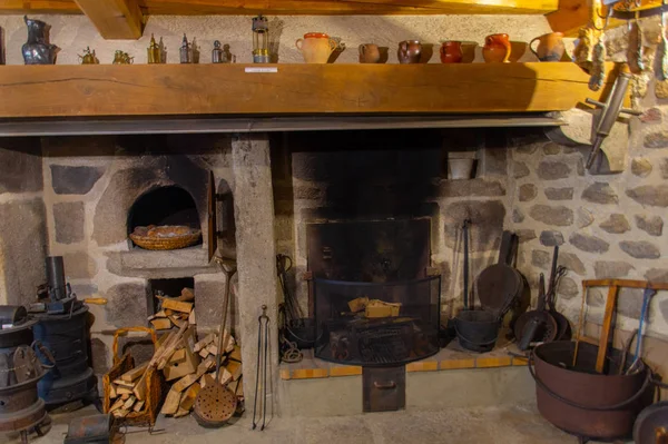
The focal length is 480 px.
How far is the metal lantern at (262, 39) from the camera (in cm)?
224.4
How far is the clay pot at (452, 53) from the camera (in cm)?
226.2
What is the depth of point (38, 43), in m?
2.141
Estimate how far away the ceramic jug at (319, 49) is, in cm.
218.8
